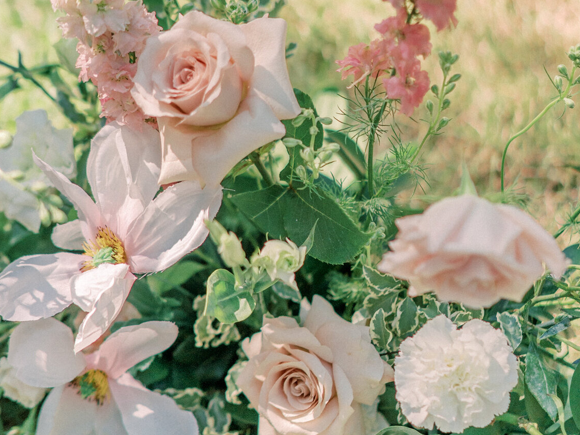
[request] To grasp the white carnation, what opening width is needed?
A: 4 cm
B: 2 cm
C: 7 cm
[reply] C
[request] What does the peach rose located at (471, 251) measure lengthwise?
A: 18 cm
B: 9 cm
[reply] B
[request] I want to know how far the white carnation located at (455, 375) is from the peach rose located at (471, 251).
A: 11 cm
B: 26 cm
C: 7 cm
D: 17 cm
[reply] D
